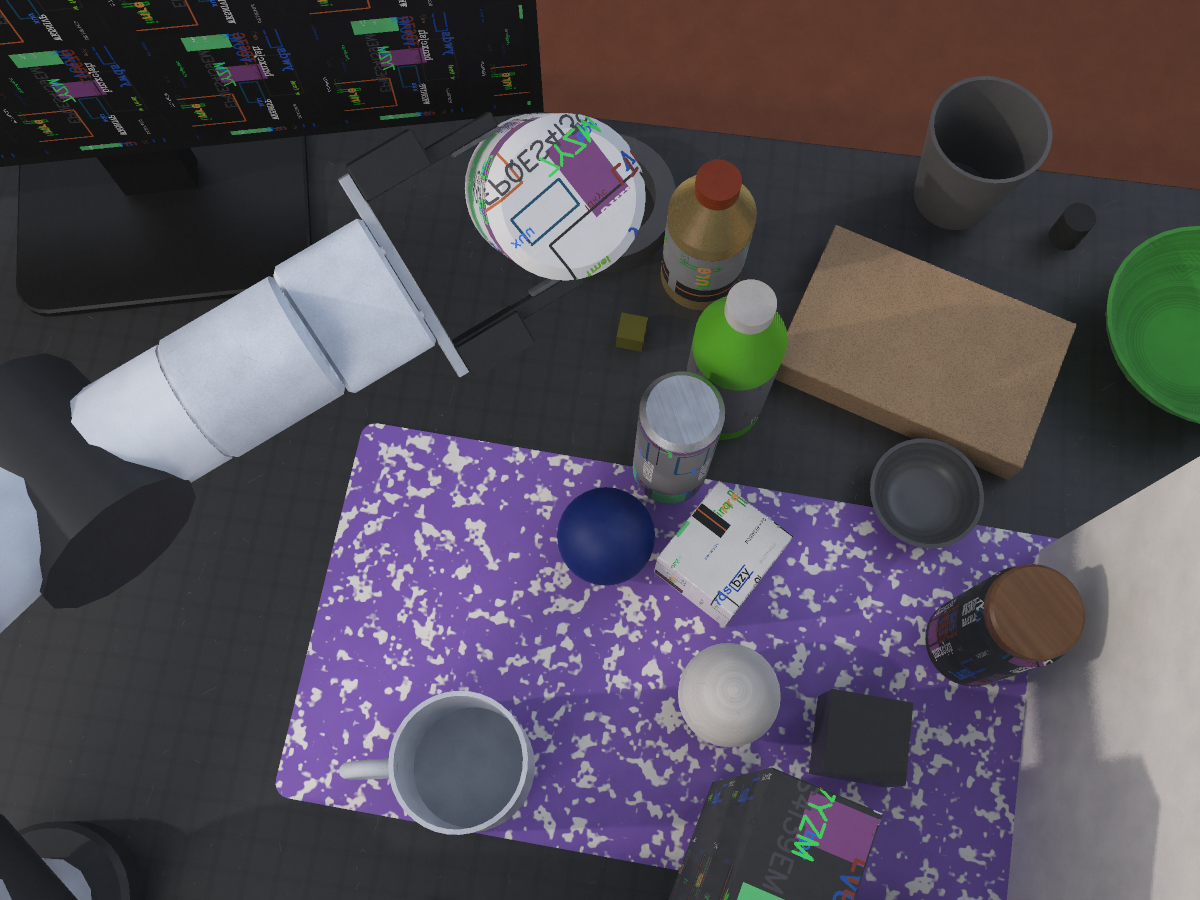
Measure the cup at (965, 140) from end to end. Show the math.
Physical size ≈ 8.5 cm
Edges: (934, 107), (1012, 191)
Size in the image = √((1012 - 934)² + (191 - 107)²) = 115 px
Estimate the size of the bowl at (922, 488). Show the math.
Physical size ≈ 7.9 cm
Edges: (886, 452), (967, 534)
Size in the image = √((967 - 886)² + (534 - 452)²) = 115 px
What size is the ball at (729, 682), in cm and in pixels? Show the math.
Physical size ≈ 6.5 cm
Edges: (729, 643), (729, 746)
Size in the image = 746 - 643 = 103 px
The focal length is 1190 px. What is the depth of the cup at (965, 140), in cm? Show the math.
Distance from the camera = focal length × physical size / size in the image = 1190 × 8.5 / 115 = 88.0 cm
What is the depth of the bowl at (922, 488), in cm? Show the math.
Distance from the camera = focal length × physical size / size in the image = 1190 × 7.9 / 115 = 81.7 cm
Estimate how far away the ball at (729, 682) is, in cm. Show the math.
Distance from the camera = focal length × physical size / size in the image = 1190 × 6.5 / 103 = 75.1 cm
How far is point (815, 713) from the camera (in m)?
0.81
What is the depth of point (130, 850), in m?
0.77
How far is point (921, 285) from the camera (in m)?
0.86
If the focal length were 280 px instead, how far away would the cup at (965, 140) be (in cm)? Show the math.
Distance from the camera = focal length × physical size / size in the image = 280 × 8.5 / 115 = 20.7 cm
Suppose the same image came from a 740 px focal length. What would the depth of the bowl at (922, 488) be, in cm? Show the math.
Distance from the camera = focal length × physical size / size in the image = 740 × 7.9 / 115 = 50.8 cm
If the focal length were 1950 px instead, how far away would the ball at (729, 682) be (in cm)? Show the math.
Distance from the camera = focal length × physical size / size in the image = 1950 × 6.5 / 103 = 123.1 cm
